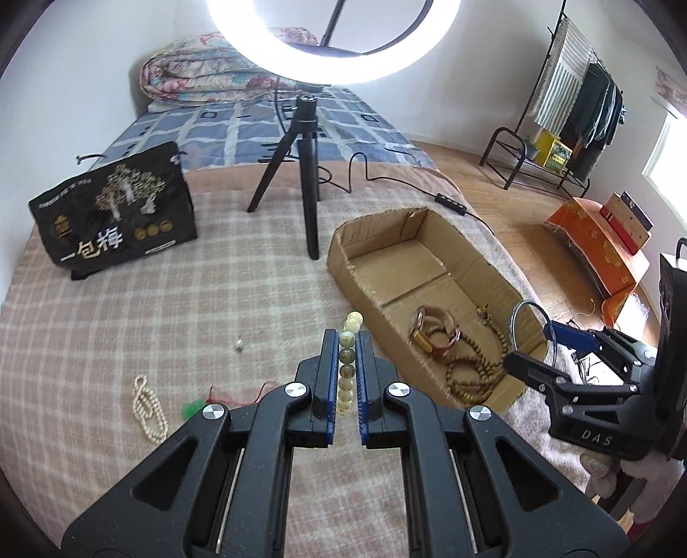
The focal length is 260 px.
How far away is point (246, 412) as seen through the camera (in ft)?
0.229

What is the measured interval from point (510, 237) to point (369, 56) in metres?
1.217

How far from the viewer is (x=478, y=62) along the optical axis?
48.00 inches

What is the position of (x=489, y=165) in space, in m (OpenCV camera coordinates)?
(1.089, -0.793, 1.663)

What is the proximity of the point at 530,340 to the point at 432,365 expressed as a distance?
0.462ft

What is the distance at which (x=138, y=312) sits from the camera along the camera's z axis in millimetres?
238

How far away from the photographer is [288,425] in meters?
0.067

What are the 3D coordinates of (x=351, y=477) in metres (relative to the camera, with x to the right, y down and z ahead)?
(0.007, 0.184, 0.182)

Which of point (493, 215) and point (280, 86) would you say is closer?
point (280, 86)

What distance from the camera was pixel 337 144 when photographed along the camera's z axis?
63.5 centimetres

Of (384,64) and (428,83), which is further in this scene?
(428,83)

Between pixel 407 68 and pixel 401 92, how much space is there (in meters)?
0.173

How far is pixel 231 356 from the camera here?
23.7 centimetres

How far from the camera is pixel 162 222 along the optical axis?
0.889 ft

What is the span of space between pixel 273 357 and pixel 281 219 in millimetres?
213

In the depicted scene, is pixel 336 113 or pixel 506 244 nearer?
pixel 336 113

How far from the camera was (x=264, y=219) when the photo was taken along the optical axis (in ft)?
1.231
